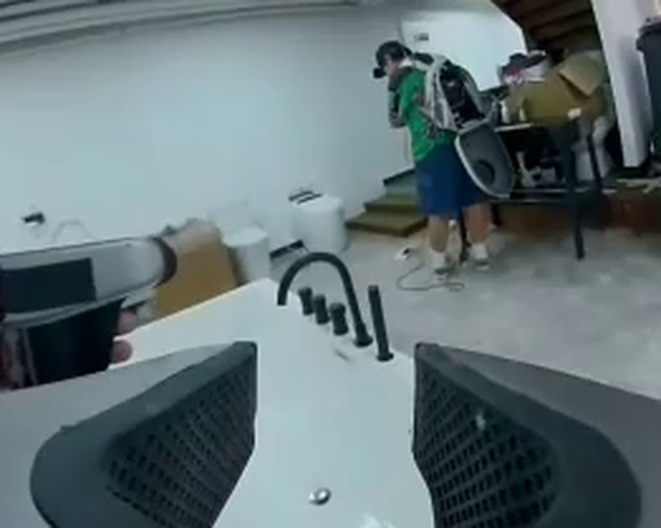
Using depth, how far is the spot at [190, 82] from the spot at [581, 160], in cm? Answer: About 337.0 centimeters
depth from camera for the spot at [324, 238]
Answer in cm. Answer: About 359.4 centimeters
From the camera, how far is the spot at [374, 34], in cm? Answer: About 411.5 centimeters
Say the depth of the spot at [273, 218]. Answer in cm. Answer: About 383.7 centimeters
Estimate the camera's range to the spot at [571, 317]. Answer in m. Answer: About 1.736 meters
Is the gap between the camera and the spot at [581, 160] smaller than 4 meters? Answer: Yes
